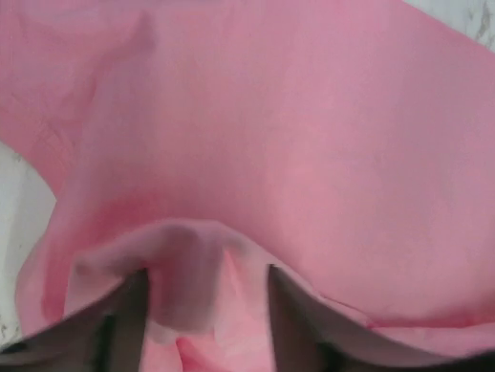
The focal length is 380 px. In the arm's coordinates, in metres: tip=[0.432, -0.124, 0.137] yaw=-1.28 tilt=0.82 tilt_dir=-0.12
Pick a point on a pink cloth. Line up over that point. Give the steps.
Pink cloth: pixel (212, 141)
Going straight down, the gripper lands at: (171, 255)
Gap right in the image ~ 0.053 m
Gap up in the image ~ 0.066 m
Image right, in the arm's axes = (cos(yaw), sin(yaw)) = (cos(-1.28), sin(-1.28)) = (0.287, -0.958)
Image up, in the arm's axes = (-sin(yaw), cos(yaw)) = (0.958, 0.287)
Move = gap right * image right + gap up * image up = 0.053 * (0.287, -0.958) + 0.066 * (0.958, 0.287) = (0.078, -0.032) m
New position = tip + move = (0.432, -0.124) + (0.078, -0.032) = (0.510, -0.156) m
Length of the move = sqrt(0.078**2 + (-0.032)**2) = 0.084 m
Lined up to begin with (within 0.02 m)? 0.084 >= 0.02, so no
